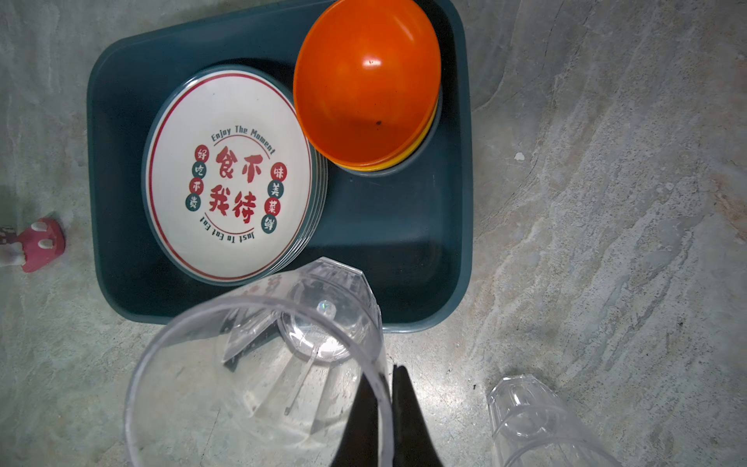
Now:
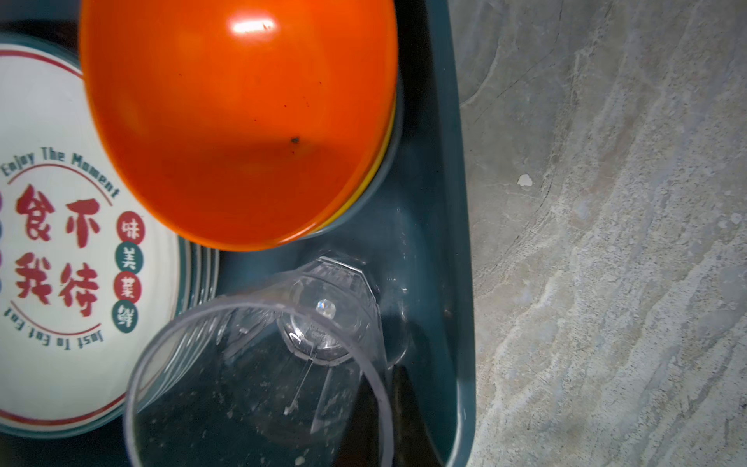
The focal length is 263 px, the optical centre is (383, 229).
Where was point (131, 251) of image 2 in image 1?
[277, 185]
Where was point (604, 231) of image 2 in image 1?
[574, 192]
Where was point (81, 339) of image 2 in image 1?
[241, 237]
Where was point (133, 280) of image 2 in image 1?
[276, 202]
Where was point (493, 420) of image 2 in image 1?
[492, 321]
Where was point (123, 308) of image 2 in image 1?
[268, 219]
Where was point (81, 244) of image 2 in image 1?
[249, 180]
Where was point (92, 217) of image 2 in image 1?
[258, 165]
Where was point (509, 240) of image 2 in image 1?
[508, 195]
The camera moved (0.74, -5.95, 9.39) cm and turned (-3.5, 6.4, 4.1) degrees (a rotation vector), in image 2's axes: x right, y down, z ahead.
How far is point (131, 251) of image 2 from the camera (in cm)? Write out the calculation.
Match in image 1: (277, 185)
Lens distortion: small
With the camera's turn undone = (277, 185) rotated by (3.5, -6.4, -4.1) degrees = (236, 175)
Shift in x = 236 - 131 = 105 px
Pixels from centre = 236 - 383 = -147 px
Depth = (focal length * move right - pixels from centre * move ahead) / shift = (263 * 0.74 - (-147) * 9.39) / 105 = (194.62 - (-1380.33)) / 105 = 1574.95 / 105 = 15.0 cm
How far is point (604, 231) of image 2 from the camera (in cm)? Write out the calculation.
Match in image 1: (574, 192)
Lens distortion: small
With the camera's turn undone = (574, 192) rotated by (3.5, -6.4, -4.1) degrees = (531, 167)
Shift in x = 531 - 604 = -73 px
Pixels from centre = 531 - 383 = 148 px
Depth = (focal length * move right - pixels from centre * move ahead) / shift = (263 * 0.74 - 148 * 9.39) / (-73) = (194.62 - 1389.72) / (-73) = -1195.1 / (-73) = 16.4 cm
